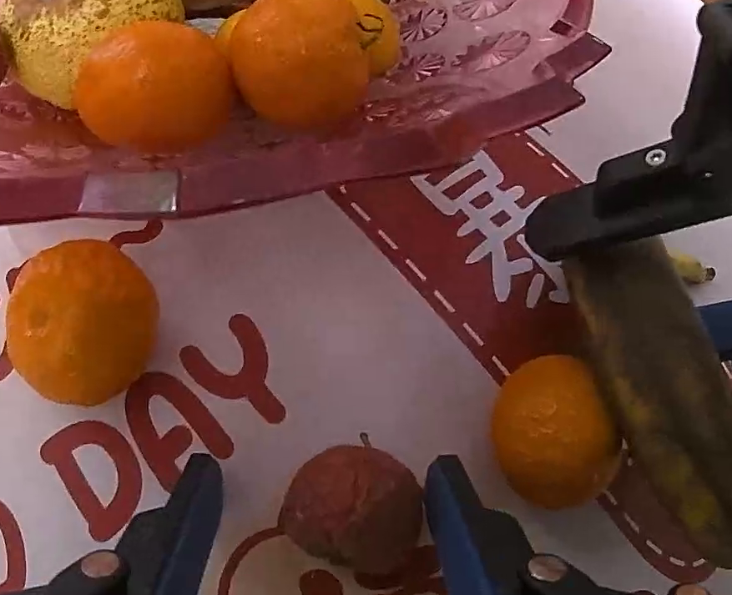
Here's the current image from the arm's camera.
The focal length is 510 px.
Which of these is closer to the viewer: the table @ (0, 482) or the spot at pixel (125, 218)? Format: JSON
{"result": "spot at pixel (125, 218)"}
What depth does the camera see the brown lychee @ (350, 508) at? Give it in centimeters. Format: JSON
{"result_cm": 10}
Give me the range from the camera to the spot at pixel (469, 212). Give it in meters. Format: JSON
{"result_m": 0.18}
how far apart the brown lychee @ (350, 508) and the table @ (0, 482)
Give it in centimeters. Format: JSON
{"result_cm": 10}
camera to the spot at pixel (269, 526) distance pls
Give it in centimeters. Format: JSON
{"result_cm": 12}
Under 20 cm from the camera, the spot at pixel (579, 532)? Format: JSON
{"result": true}
